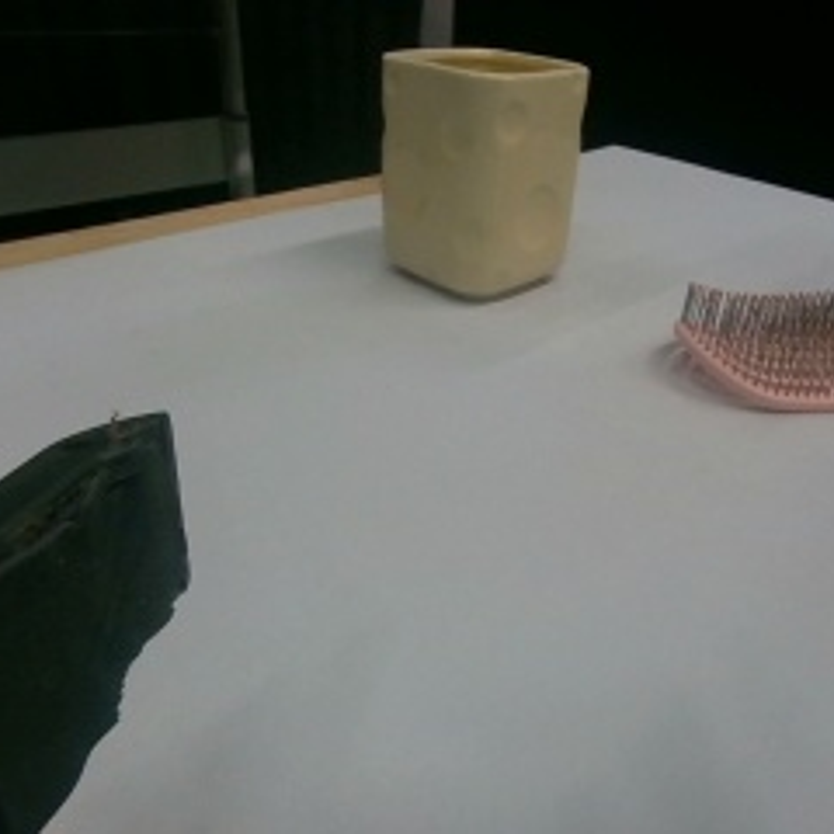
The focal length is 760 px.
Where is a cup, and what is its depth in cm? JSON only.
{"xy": [484, 105], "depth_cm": 33.5}
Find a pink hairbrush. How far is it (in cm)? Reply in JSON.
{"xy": [828, 349], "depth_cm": 34.3}
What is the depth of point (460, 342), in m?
0.353
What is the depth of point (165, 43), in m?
1.678
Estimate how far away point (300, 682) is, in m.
0.187
